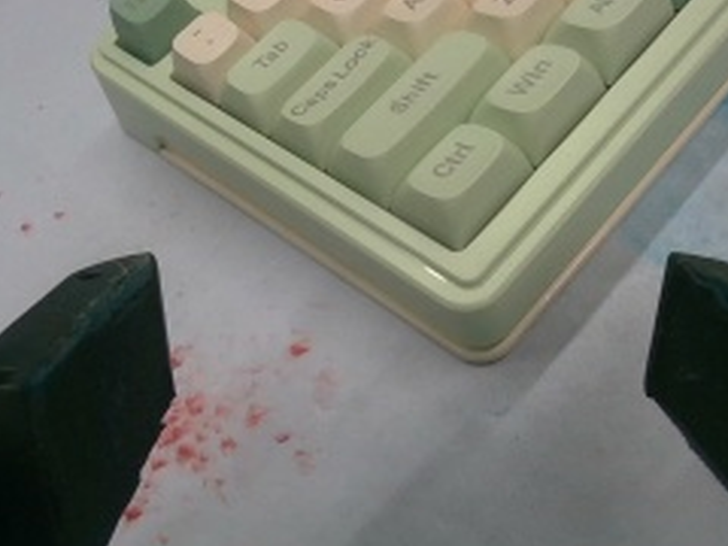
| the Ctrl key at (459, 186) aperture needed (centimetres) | 2 |
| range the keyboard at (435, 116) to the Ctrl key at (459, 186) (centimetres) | 2 |
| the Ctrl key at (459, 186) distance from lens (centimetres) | 12 |
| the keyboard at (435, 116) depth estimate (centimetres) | 13 |
